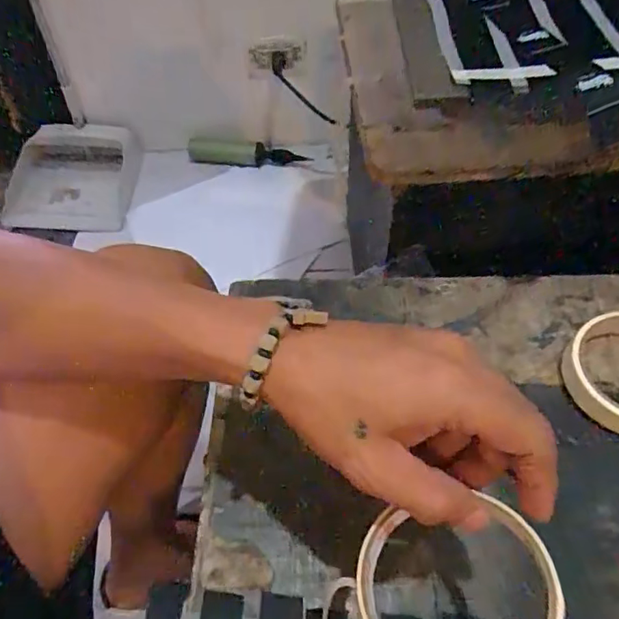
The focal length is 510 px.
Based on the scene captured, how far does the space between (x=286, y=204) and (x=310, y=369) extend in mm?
943

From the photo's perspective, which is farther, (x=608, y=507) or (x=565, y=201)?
(x=565, y=201)

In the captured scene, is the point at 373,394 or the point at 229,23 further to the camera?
the point at 229,23

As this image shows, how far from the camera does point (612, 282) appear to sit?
445 mm

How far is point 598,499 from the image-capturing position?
36.0 cm

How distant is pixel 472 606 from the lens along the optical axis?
12.80 inches

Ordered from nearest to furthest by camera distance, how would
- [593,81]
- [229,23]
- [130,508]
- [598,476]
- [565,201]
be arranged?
[593,81] → [598,476] → [130,508] → [565,201] → [229,23]

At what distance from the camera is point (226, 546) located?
33.7 cm

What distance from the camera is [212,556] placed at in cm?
33.2

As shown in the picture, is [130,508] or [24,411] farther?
[130,508]

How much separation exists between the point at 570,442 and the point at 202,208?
987mm

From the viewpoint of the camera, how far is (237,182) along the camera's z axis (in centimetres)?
113.1

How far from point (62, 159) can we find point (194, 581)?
1082 mm

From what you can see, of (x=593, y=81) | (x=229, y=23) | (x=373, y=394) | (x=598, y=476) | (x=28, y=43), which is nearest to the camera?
(x=373, y=394)

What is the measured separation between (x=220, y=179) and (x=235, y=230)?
0.152 meters

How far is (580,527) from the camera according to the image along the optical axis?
1.152ft

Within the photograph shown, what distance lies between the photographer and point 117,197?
1.209 metres

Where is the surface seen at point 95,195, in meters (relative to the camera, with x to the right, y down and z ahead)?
(-0.525, -0.280, 1.204)

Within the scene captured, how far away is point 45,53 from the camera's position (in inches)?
38.88

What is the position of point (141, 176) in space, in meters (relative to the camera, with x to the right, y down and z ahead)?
(-0.393, -0.311, 1.152)

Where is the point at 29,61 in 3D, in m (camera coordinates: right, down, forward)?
(-0.589, -0.521, 1.014)

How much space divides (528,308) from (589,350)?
0.171 feet

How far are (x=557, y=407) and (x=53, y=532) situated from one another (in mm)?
385
